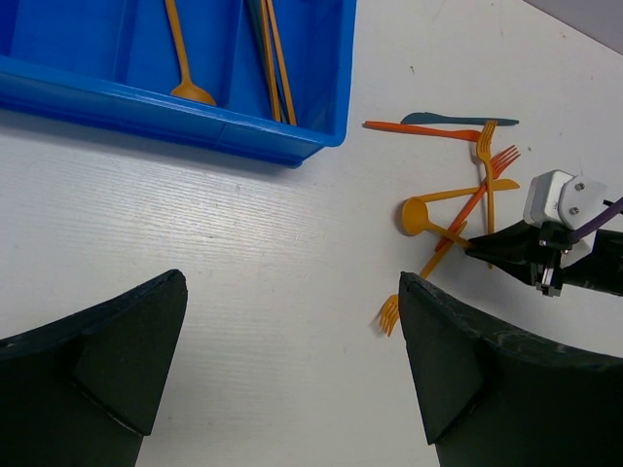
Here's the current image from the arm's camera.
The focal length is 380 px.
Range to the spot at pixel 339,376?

37.7 cm

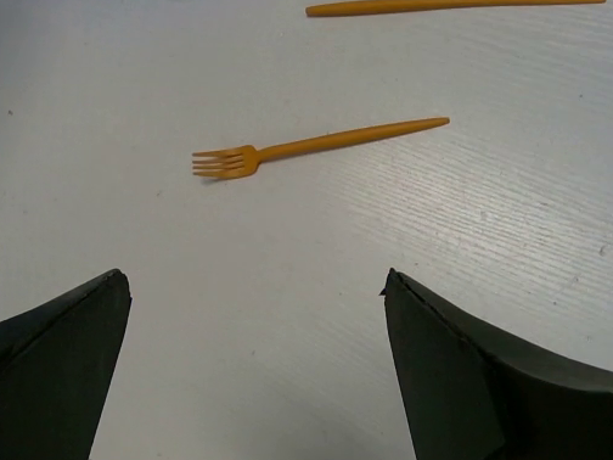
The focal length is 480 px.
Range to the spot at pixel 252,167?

34.4 cm

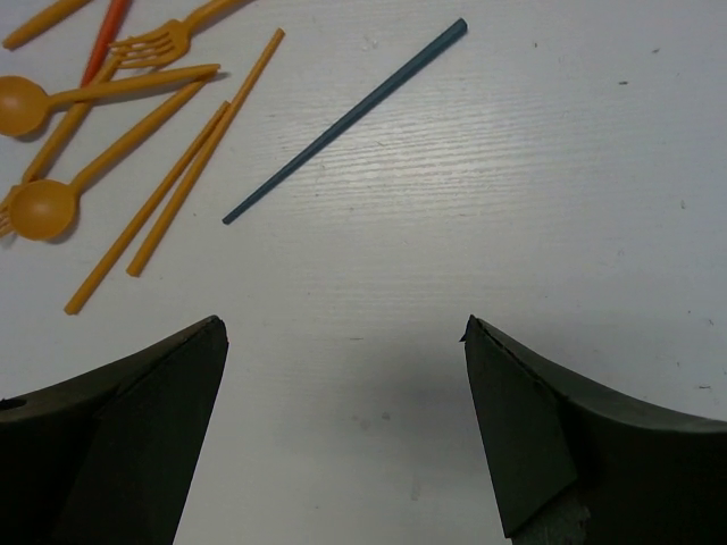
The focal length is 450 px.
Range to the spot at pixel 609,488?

6.4 cm

